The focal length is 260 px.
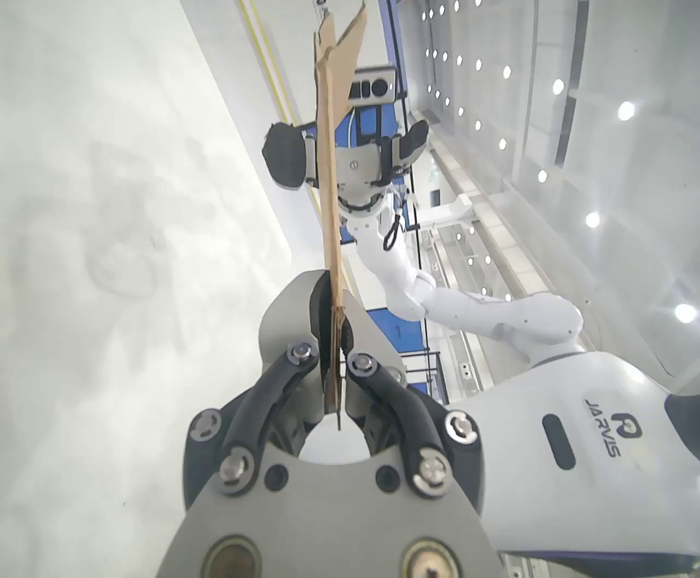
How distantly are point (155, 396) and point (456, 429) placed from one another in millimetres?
310

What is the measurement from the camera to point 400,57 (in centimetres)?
221.4

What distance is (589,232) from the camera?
3845 millimetres

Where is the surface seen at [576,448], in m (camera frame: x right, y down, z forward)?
(0.300, 0.191, 0.299)

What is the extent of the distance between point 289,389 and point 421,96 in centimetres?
815.3

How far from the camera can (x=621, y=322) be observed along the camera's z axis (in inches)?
142.32

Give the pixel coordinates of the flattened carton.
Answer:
[328, 218]

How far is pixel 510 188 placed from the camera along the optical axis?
514.7 centimetres

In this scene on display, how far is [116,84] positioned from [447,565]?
444mm

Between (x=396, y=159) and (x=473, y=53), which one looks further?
(x=473, y=53)

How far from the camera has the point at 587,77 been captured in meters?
3.171

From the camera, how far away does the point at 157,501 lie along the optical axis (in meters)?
0.248

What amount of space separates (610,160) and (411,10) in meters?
4.961

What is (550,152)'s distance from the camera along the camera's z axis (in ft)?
13.546

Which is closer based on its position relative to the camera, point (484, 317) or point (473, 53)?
point (484, 317)

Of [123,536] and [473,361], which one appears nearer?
[123,536]

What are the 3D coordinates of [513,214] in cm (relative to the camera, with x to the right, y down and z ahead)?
(363.3, -159.9, 516.3)

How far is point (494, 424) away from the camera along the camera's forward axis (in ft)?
1.284
